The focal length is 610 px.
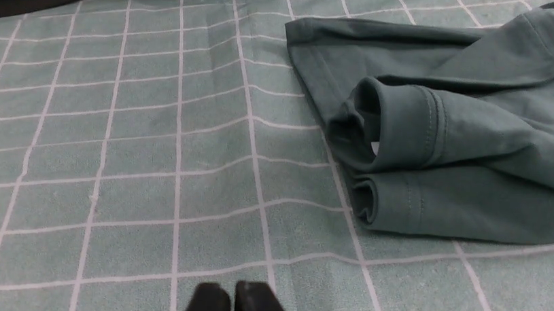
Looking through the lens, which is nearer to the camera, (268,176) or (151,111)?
(268,176)

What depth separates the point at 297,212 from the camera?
331mm

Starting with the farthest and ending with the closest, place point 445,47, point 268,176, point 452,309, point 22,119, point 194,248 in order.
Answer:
point 445,47
point 22,119
point 268,176
point 194,248
point 452,309

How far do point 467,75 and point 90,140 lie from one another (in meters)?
0.25

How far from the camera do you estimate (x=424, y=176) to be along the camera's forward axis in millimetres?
305

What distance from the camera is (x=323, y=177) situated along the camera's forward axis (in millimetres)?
356

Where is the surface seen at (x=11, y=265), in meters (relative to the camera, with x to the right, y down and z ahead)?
(-0.136, 0.057, 0.303)

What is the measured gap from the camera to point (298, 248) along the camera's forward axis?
31.0 cm

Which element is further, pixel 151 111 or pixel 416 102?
pixel 151 111

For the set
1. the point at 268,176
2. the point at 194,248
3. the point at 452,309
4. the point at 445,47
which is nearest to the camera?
the point at 452,309

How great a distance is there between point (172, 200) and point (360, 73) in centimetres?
17.4

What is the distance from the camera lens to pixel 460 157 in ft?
0.98

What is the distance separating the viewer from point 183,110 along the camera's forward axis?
418 millimetres

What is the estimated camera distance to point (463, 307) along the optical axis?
0.930 feet

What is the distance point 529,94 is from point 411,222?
13.0 cm

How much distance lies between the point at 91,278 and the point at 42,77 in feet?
0.73

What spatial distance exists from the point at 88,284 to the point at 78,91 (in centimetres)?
19.5

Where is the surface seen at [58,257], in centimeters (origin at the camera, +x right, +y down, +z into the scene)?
(-11.3, 5.3, 30.7)

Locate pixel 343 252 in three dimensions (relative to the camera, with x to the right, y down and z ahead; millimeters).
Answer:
(33, 49, 309)

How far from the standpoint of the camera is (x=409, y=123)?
295 mm

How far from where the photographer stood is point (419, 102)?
11.68 inches

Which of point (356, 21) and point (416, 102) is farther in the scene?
point (356, 21)

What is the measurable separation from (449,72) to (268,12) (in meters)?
0.18
